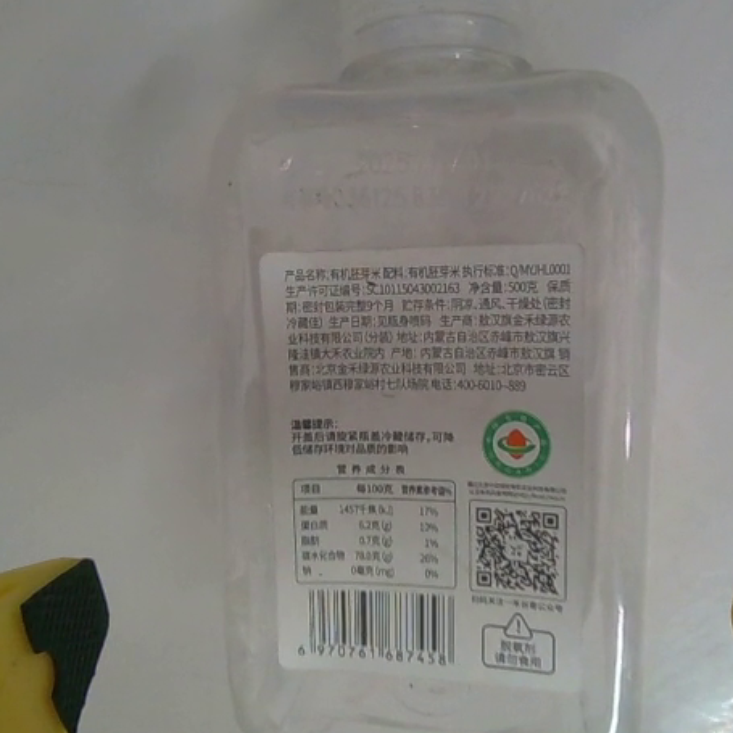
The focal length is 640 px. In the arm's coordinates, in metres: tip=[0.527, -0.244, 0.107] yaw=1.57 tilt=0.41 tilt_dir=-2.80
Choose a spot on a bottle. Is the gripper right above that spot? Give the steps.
Bottle: pixel (443, 213)
Spot straight below the gripper: (459, 464)
Error right in the picture ≈ 0.001 m
Error up in the picture ≈ 0.060 m
Picture right, in the arm's axes = (cos(yaw), sin(yaw)) = (cos(1.57), sin(1.57)) = (0.001, 1.000)
Picture up, in the arm's axes = (-sin(yaw), cos(yaw)) = (-1.000, 0.001)
Move = error right · picture right + error up · picture up = 0.001 · (0.001, 1.000) + 0.060 · (-1.000, 0.001) = (-0.060, 0.001) m
Target = tip + move = (0.527, -0.244) + (-0.060, 0.001) = (0.467, -0.243) m
Length of the move = √((-0.060)² + 0.001²) = 0.060 m
Lined up (within 0.02 m)? 0.060 ≥ 0.02, so no
